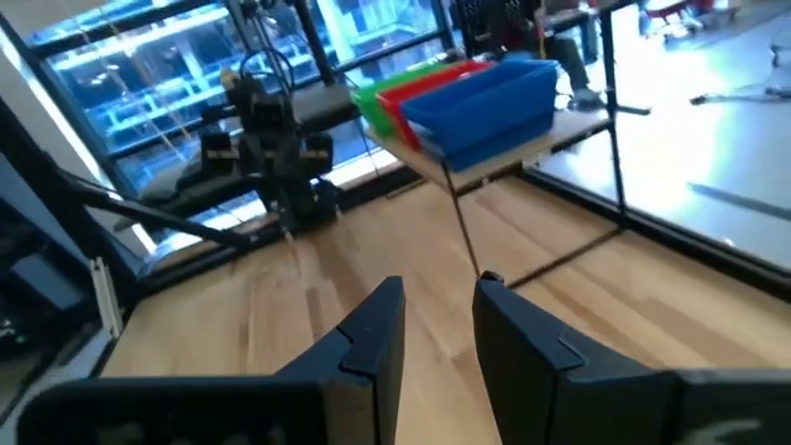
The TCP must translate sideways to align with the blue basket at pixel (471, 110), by 5.3cm to the right.
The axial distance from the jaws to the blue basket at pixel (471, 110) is 31.3cm.
